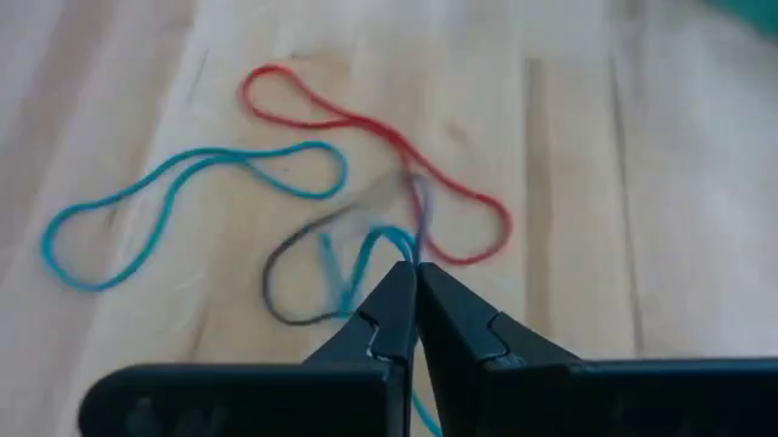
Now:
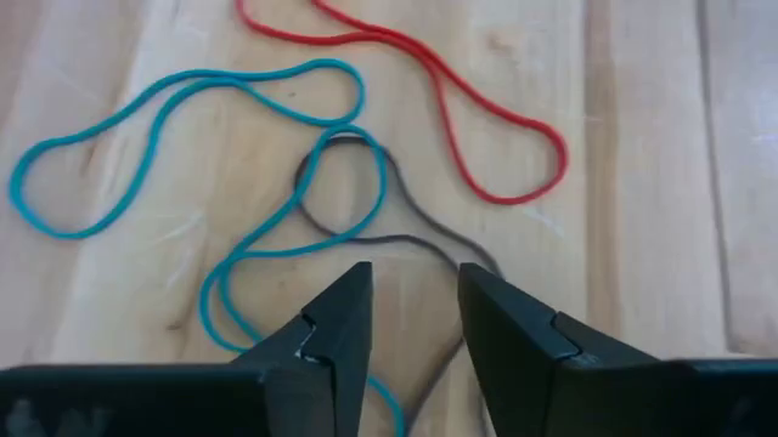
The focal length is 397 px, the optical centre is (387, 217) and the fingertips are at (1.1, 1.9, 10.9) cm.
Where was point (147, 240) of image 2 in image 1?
[159, 292]
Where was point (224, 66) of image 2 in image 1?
[229, 144]
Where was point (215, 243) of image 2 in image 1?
[217, 297]
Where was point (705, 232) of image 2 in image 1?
[622, 287]
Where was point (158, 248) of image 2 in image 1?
[168, 298]
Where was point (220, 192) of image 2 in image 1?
[223, 253]
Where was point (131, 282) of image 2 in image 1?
[143, 328]
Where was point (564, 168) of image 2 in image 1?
[508, 234]
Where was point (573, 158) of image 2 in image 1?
[515, 227]
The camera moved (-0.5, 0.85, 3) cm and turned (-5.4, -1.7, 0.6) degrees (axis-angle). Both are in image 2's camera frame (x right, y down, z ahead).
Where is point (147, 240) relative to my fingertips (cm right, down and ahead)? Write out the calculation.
Match in image 1: (159, 292)
Lens distortion: small
Without the rotation = (159, 292) rotated by (5.4, 1.7, -0.6) degrees = (178, 255)
Disparity in x = 178 - 147 = 31 px
Pixels from centre = 178 - 387 = -209 px
Depth = (focal length × move right - pixels from centre × move ahead) / disparity = (397 × (-0.5) - (-209) × 3) / 31 = (-198.5 - (-627)) / 31 = 428.5 / 31 = 13.8 cm
Right of the camera = (x - centre x) × depth / focal length = (147 - 387) × 13.8 / 397 = -8.3 cm
Down from the camera = (y - centre y) × depth / focal length = (240 - 217) × 13.8 / 397 = 0.8 cm
From the fingertips = (right, down, depth) - fingertips = (-8.3, 0.8, 13.8) - (1.1, 1.9, 10.9) = (-9.4, -1.1, 2.9) cm
If I closed now, would that point be between the fingertips? no
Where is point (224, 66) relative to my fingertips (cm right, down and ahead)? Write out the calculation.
Match in image 1: (229, 144)
Lens distortion: small
Without the rotation = (229, 144) rotated by (5.4, 1.7, -0.6) degrees = (238, 107)
Disparity in y = 107 - 66 = 41 px
Pixels from centre = 107 - 217 = -110 px
Depth = (focal length × move down - pixels from centre × move ahead) / disparity = (397 × 0.85 - (-110) × 3) / 41 = (337.45 - (-330)) / 41 = 667.45 / 41 = 16.3 cm
Right of the camera = (x - centre x) × depth / focal length = (224 - 387) × 16.3 / 397 = -6.7 cm
Down from the camera = (y - centre y) × depth / focal length = (66 - 217) × 16.3 / 397 = -6.2 cm
From the fingertips = (right, down, depth) - fingertips = (-6.7, -6.2, 16.3) - (1.1, 1.9, 10.9) = (-7.8, -8.1, 5.4) cm
If I closed now, would that point be between the fingertips? no
